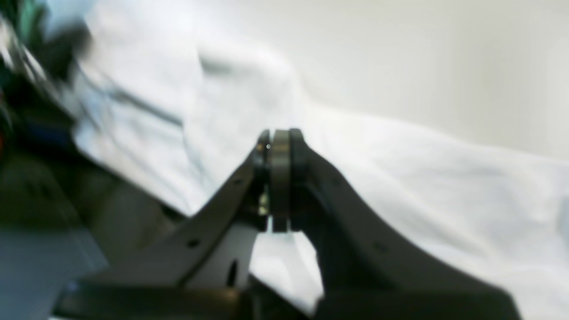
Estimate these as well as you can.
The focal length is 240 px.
Would you say the surface at (143, 172) or the surface at (526, 66) is farther from the camera?
(A) the surface at (526, 66) (B) the surface at (143, 172)
Answer:
B
Give the depth of the surface at (446, 155) relative to the camera.
(A) 6.5 in (B) 9.5 in
Answer:
A
depth from camera for the surface at (495, 246)
(A) 5.8 in (B) 12.3 in (C) 25.9 in
Answer:
A
Tell me the distance between the camera and the surface at (462, 227).
(A) 9.1 in (B) 13.3 in (C) 6.2 in
Answer:
C
What distance separates the surface at (330, 191) from the camera?
(A) 5.7 in (B) 10.2 in (C) 3.1 in (D) 18.5 in
Answer:
C
